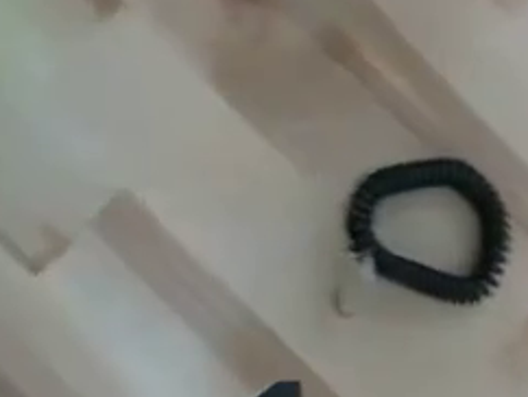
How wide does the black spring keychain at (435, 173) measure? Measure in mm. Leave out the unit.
56
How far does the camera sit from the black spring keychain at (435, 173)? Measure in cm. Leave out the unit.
24.2
